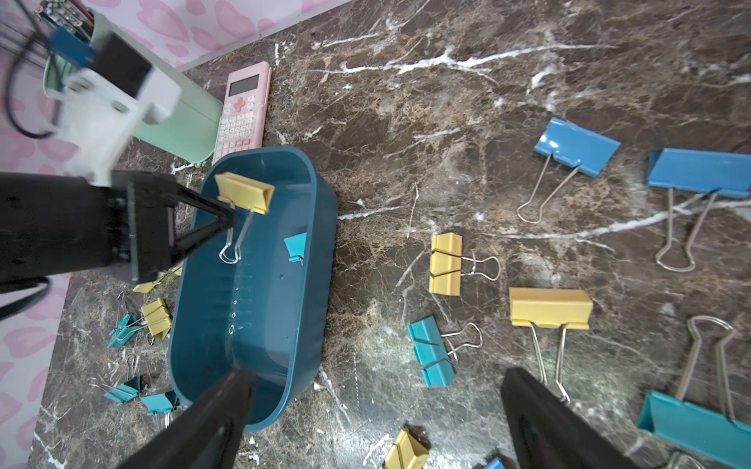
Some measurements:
- Would moving the gripper left in the camera's view bring it closer to the yellow binder clip near <541, 306>?
= no
- Pushing it away from the image centre, which direction does the yellow binder clip near <541, 306> go: right or left?
= right
- To close the horizontal gap between the blue clip near <439, 375> and the gripper by moving only the blue clip near <439, 375>, should it be shifted left or right?
= left
